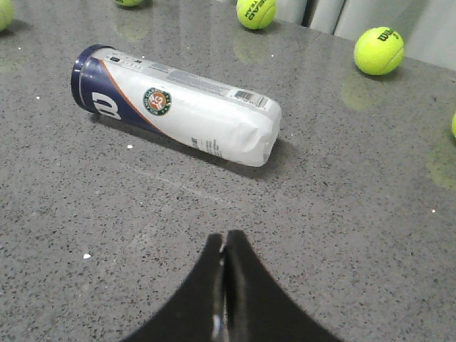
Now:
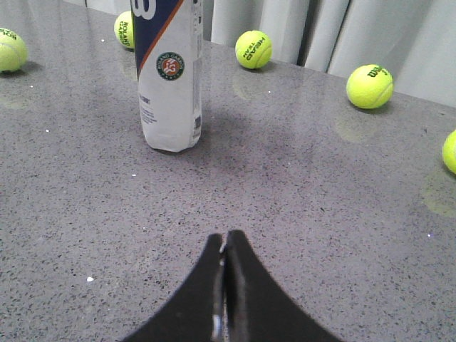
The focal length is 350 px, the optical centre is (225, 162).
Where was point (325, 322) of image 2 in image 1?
[325, 300]
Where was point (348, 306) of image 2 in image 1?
[349, 283]
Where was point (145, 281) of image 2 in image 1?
[143, 258]
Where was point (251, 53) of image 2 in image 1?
[253, 12]
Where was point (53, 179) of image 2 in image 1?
[45, 151]
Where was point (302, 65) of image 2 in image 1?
[307, 26]
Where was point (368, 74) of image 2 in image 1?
[378, 37]
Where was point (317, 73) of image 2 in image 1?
[323, 34]
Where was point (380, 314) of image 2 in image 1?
[381, 292]
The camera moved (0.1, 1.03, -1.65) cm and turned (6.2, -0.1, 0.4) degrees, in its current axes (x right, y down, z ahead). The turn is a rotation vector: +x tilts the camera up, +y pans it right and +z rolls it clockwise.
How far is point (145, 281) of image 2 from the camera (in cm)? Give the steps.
In image 1: (143, 258)
Lens distortion: small
With the camera's turn undone = (143, 258) rotated by (-6.2, 0.1, -0.4) degrees = (141, 301)
Parallax in y = 301 - 281 = 20 px
Pixels from centre = 301 - 162 = 139 px
Depth = (focal length × move down - pixels from centre × move ahead) / parallax = (350 × 1.03 - 139 × (-1.65)) / 20 = (360.5 - (-229.35)) / 20 = 589.85 / 20 = 29.5 cm
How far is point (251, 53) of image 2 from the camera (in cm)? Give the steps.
In image 1: (253, 12)
Lens distortion: small
With the camera's turn undone = (253, 12) rotated by (-6.2, 0.1, -0.4) degrees = (252, 55)
Parallax in y = 55 - 53 = 2 px, too small to triangulate
Depth by eye ≈ 61.2 cm
